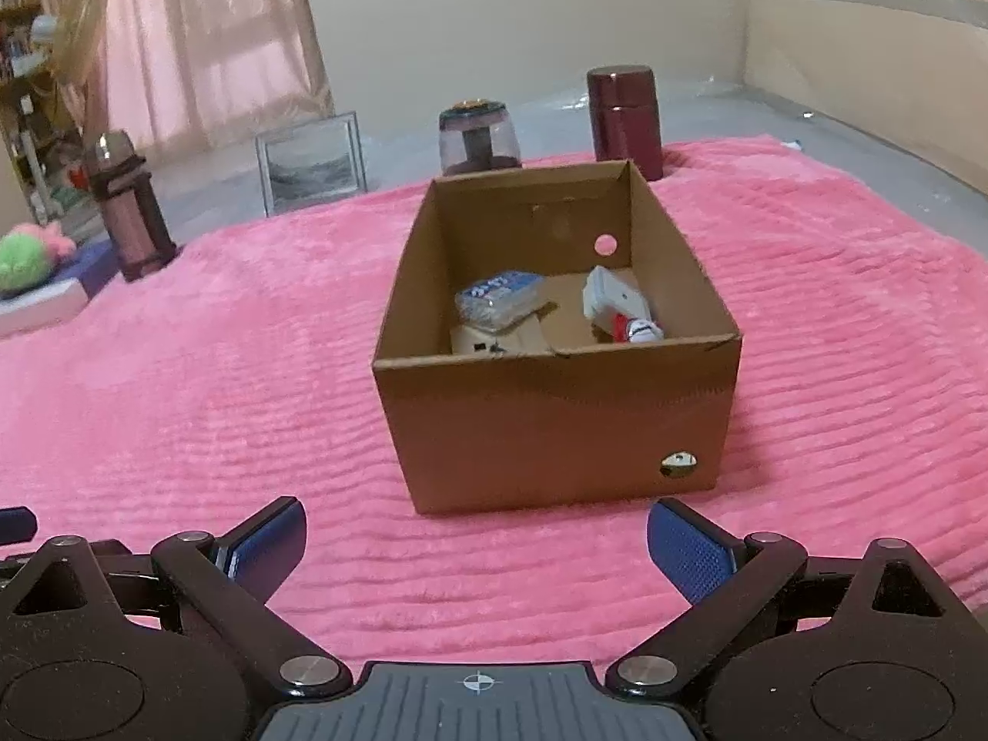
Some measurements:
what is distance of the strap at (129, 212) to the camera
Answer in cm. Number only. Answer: 90.7
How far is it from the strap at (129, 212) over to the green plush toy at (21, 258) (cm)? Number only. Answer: 27.1
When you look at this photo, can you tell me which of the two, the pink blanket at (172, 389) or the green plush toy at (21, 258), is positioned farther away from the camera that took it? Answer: green plush toy
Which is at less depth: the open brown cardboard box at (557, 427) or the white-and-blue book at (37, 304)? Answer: open brown cardboard box
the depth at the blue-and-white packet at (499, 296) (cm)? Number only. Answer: 54.3
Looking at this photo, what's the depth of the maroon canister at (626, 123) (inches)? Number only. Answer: 32.4
